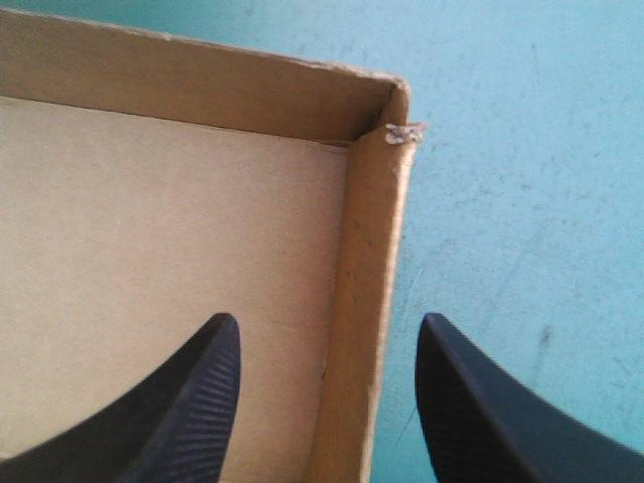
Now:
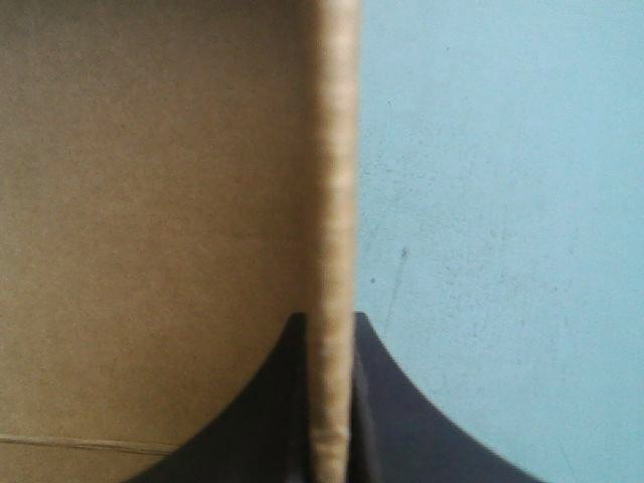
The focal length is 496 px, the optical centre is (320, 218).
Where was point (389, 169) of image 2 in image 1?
[528, 184]
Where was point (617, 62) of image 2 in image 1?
out of view
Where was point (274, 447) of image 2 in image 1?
on the gripper
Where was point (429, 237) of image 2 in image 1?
[590, 310]
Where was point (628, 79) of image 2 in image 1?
out of view
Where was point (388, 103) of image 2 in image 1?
[533, 49]
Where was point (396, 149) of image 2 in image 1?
[543, 144]
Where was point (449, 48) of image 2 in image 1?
out of view
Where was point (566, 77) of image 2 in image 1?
out of view
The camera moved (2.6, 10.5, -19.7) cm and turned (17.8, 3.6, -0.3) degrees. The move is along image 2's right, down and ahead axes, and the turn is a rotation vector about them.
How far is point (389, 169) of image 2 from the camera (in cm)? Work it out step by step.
Same point in image 1: (528, 184)
Lens distortion: small
With the camera's turn undone = (528, 184) rotated by (-17.8, -3.6, 0.3) degrees = (497, 341)
Shift in y = 341 - 169 = 172 px
Pixels from centre = 341 - 218 = 123 px
Depth = (focal length * move down - pixels from centre * move ahead) / shift = (496 * 10.5 - 123 * (-19.7)) / 172 = (5208 - (-2423.1)) / 172 = 7631.1 / 172 = 44.4 cm
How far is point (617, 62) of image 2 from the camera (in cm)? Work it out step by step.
Same point in image 1: out of view, so can't triangulate
Depth ~ 50.2 cm
